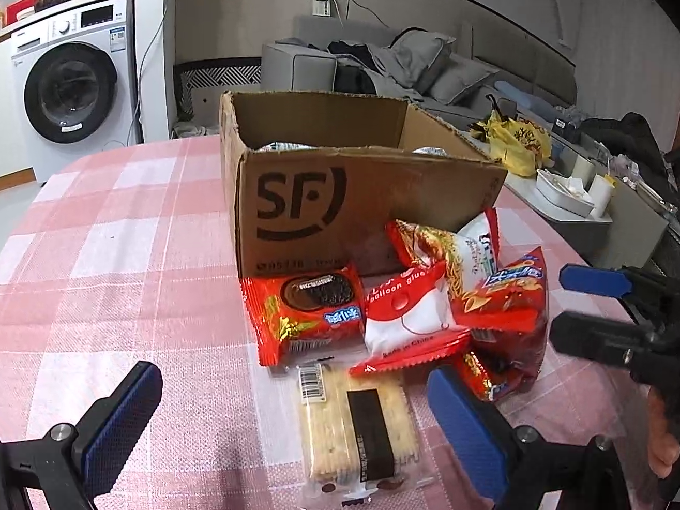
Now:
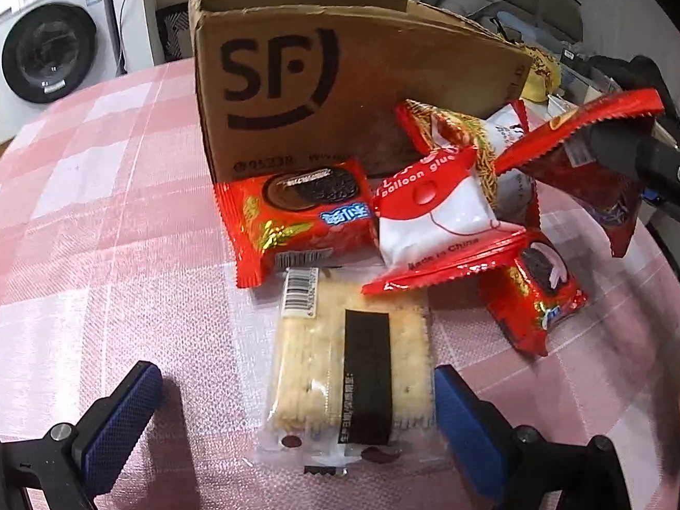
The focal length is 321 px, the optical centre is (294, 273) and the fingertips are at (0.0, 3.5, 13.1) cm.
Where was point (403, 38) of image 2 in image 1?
[398, 171]
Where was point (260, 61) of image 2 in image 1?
[286, 190]
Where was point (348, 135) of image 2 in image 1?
[348, 245]
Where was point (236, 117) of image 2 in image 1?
[263, 230]
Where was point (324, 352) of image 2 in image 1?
[338, 423]
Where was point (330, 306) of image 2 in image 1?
[334, 390]
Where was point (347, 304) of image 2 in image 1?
[347, 387]
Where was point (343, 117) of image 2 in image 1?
[345, 232]
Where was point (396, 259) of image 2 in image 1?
[375, 350]
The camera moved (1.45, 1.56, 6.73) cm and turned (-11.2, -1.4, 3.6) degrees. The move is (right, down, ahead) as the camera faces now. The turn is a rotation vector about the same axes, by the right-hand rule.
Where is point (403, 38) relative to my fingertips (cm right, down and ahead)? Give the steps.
In image 1: (398, 171)
Lens distortion: too large to triangulate
Estimated depth: about 15.9 cm
Right of the camera: about 7.2 cm
Down from the camera: about -15.4 cm
Offset = (right, down, depth) - fingertips = (7.2, -15.4, 15.9) - (0.0, 3.5, 13.1) = (7.2, -18.9, 2.8) cm
Between the fingers? no
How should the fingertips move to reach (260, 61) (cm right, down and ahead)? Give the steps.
In image 1: (286, 190)
Lens distortion: too large to triangulate
Estimated depth: about 16.0 cm
Right of the camera: about -2.0 cm
Down from the camera: about -12.6 cm
Offset = (right, down, depth) - fingertips = (-2.0, -12.6, 16.0) - (0.0, 3.5, 13.1) = (-2.0, -16.1, 2.9) cm
Between the fingers? no
